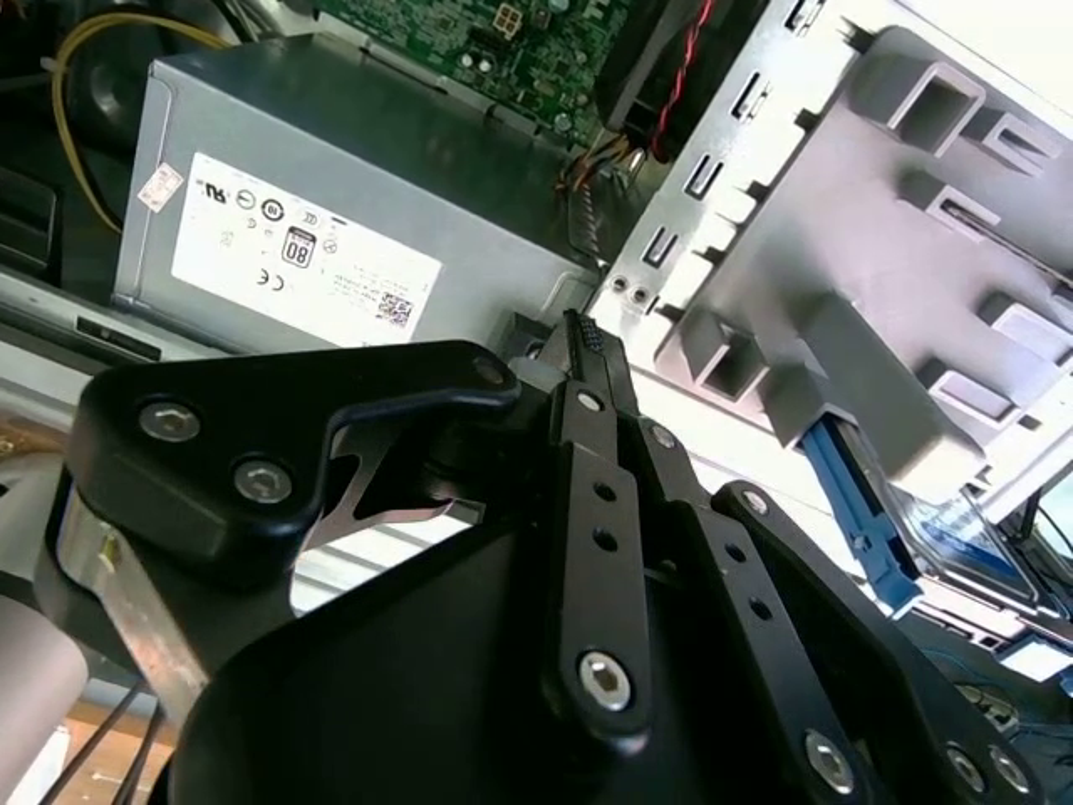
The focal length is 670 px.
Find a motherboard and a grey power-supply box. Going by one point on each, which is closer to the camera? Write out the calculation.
Motherboard: pixel (530, 54), depth ~ 29.8 cm
Grey power-supply box: pixel (322, 202), depth ~ 19.6 cm
Comparison: 19.6 < 29.8
Answer: grey power-supply box
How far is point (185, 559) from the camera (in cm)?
6.9
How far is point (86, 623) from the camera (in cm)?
8.1
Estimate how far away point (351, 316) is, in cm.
21.6
